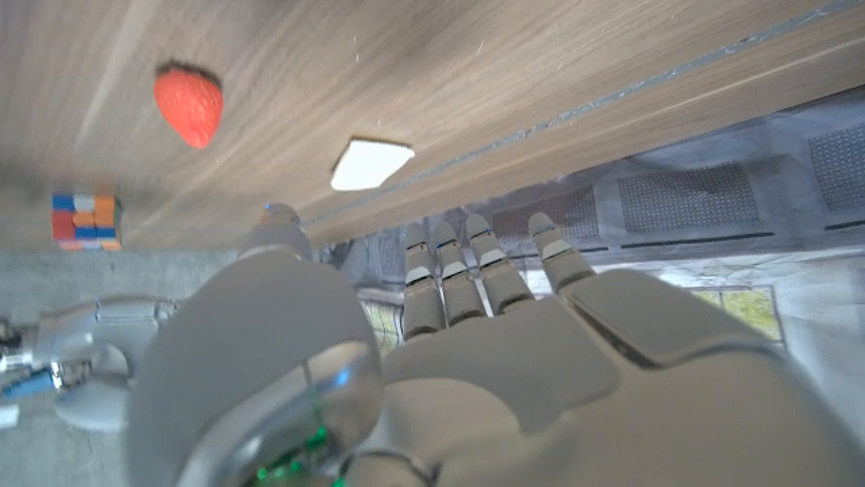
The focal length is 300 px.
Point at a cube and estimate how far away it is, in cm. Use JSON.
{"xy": [84, 219], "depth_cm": 38.5}
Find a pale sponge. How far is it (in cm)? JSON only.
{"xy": [372, 163], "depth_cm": 38.6}
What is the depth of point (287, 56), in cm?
21.6
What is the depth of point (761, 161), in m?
0.461
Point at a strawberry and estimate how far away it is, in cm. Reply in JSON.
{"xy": [189, 104], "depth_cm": 20.7}
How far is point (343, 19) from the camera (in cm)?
19.4
